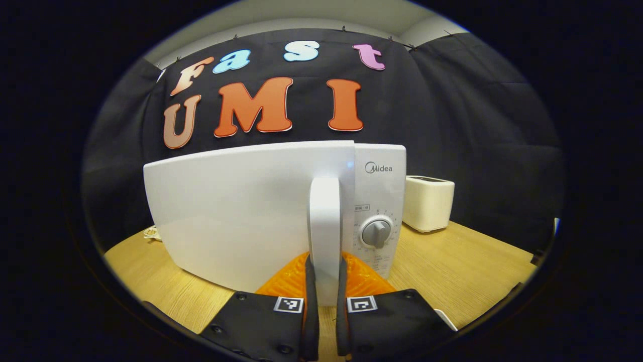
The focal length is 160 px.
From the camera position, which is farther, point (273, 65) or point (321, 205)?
point (273, 65)

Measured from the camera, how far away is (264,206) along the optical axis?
13.9 centimetres

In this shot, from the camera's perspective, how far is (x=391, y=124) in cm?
67.9

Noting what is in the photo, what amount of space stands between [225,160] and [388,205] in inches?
7.29

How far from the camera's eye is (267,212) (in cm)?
14.0

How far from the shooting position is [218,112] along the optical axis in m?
0.59

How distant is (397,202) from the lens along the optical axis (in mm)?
178

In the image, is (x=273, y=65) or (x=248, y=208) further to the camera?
(x=273, y=65)

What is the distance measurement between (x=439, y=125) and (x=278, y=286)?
38.17 inches

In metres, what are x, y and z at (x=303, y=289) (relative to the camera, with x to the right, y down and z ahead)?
(-0.011, 0.078, 0.082)

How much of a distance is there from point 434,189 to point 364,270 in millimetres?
355

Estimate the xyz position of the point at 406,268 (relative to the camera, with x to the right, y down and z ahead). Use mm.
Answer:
(167, 188, 241)

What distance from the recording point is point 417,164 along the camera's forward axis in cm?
70.8

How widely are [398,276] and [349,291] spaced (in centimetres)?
22.0

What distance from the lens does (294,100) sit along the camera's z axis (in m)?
0.63

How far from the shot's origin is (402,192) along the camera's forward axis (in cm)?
17.5

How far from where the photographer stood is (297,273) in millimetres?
104

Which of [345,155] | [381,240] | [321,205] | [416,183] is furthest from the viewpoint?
[416,183]

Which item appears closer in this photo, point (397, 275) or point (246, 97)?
point (397, 275)

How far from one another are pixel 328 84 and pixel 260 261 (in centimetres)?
79.2

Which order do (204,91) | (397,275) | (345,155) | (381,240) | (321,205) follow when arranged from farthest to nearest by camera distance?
1. (204,91)
2. (397,275)
3. (381,240)
4. (345,155)
5. (321,205)

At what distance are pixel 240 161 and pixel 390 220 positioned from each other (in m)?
0.18

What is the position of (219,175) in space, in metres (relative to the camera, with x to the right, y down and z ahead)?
(-0.098, -0.010, 0.134)
